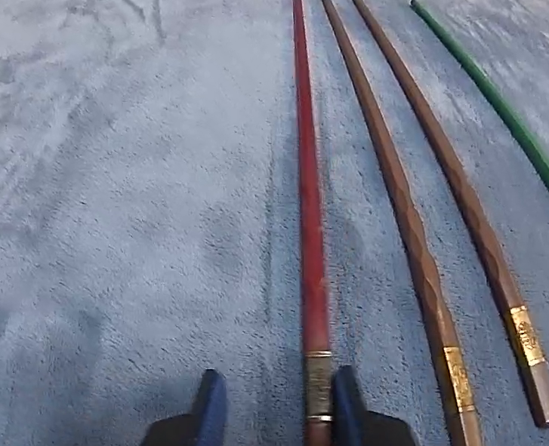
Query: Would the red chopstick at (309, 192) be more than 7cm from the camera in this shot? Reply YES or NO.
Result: YES
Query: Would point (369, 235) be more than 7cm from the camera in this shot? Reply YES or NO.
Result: YES
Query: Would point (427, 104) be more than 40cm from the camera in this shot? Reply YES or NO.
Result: NO
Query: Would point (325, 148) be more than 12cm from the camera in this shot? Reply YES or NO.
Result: YES
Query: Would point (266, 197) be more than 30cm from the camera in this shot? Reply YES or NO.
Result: NO
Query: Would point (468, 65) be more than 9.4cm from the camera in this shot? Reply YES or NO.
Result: YES
